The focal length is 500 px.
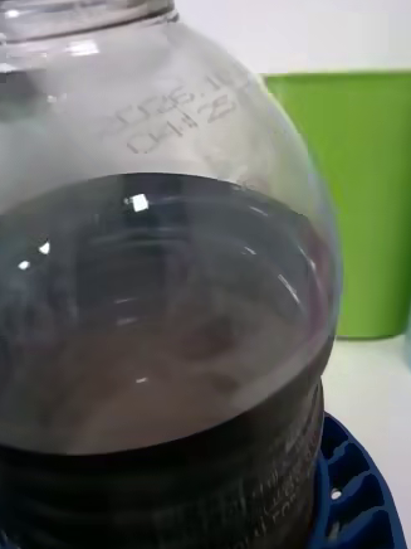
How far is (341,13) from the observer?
0.587 metres

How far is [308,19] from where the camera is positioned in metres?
0.623

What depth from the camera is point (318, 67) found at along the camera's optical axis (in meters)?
0.627

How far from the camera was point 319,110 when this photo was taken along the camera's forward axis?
381 millimetres

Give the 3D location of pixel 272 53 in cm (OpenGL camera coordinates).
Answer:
(9.1, 30.5, -67.9)

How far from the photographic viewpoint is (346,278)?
1.387 ft

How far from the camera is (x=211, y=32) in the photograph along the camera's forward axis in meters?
0.759

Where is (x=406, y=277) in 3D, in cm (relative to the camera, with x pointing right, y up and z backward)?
(16.7, -0.2, -42.6)

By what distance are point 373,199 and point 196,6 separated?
21.61 inches

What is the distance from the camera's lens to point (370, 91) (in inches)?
14.34

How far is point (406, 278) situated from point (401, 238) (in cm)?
3.8

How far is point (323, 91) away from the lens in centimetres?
37.4

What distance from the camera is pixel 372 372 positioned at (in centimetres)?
40.3

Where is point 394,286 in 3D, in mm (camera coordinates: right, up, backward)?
(157, -10, -427)
